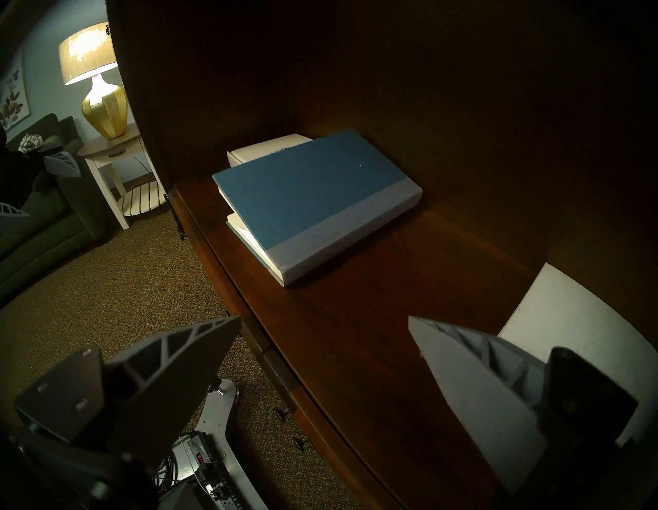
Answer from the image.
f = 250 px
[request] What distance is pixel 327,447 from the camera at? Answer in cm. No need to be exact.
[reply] Its depth is about 18cm.
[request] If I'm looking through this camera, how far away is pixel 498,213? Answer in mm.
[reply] 284mm or so.
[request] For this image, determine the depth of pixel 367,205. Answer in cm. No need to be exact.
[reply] I'd say 32cm.
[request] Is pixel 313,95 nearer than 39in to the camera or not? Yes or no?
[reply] yes
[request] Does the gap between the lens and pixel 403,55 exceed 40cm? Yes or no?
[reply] no
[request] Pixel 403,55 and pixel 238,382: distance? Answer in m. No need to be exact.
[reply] About 1.07m, straight-line.
